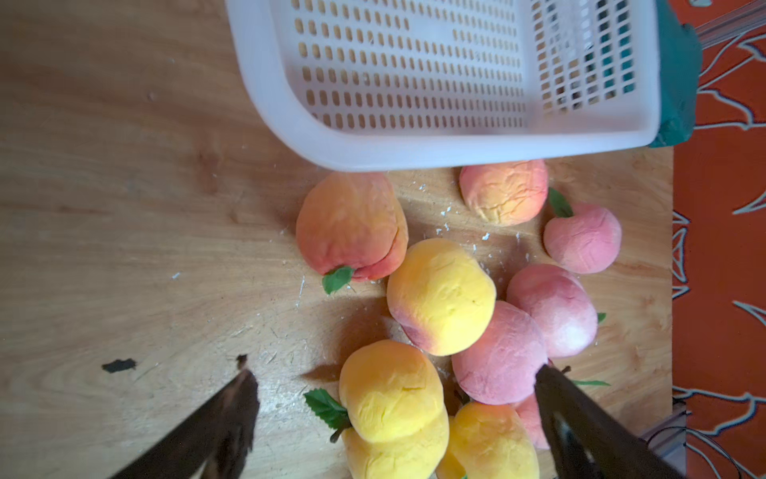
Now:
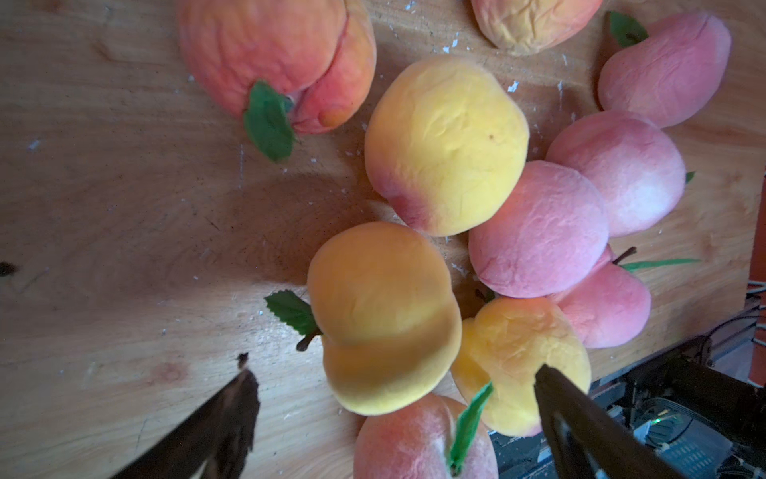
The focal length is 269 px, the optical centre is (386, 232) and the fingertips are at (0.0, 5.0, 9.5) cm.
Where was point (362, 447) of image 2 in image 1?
out of view
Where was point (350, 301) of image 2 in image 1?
[372, 404]
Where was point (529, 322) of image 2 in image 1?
[495, 426]
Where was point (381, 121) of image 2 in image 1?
[405, 279]
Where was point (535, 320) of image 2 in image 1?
[499, 424]
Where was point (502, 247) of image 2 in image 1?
[477, 365]
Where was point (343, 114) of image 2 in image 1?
[384, 275]
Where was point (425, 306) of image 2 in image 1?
[426, 413]
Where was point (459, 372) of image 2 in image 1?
[441, 466]
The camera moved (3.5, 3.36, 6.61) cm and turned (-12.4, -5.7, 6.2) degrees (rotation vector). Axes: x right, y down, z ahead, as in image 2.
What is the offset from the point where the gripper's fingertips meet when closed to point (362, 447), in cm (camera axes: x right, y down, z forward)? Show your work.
Same point in image 1: out of view, so can't triangulate
Depth ≈ 14.9 cm
Right of the camera ≈ -1.3 cm
Down from the camera ≈ 11.2 cm
From the fingertips = (right, down, depth) - fingertips = (-1.3, 11.2, 14.9) - (0.0, 5.0, 9.5) = (-1.3, 6.2, 5.4) cm
If I closed now, would that point be between the fingertips? no
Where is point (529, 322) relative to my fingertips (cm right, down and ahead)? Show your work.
Same point in image 1: (495, 426)
Lens distortion: small, but non-square pixels can throw off triangulation
Depth ≈ 15.1 cm
Right of the camera ≈ 8.0 cm
Down from the camera ≈ 4.8 cm
From the fingertips = (right, down, depth) - fingertips = (8.0, 4.8, 15.1) - (0.0, 5.0, 9.5) = (8.0, -0.2, 5.6) cm
If I closed now, would that point be between the fingertips? no
